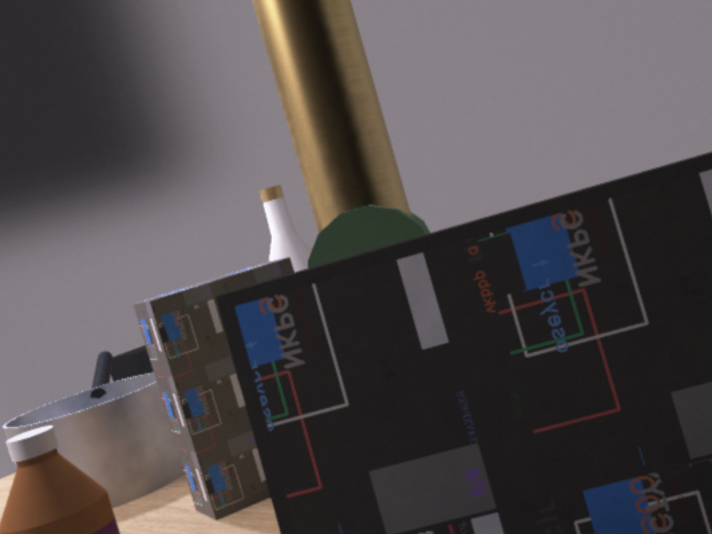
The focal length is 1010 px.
the bottle at [56, 510] behind pixel [558, 296] (depth): 8.5 cm.
pixel [226, 408] behind pixel [75, 505] (depth): 34.2 cm.
the pot at [113, 434] behind pixel [418, 479] (depth): 58.6 cm.
pixel [229, 307] observed depth: 55.7 cm.
pixel [449, 430] range from camera: 54.2 cm.
pixel [581, 440] depth value: 53.4 cm.
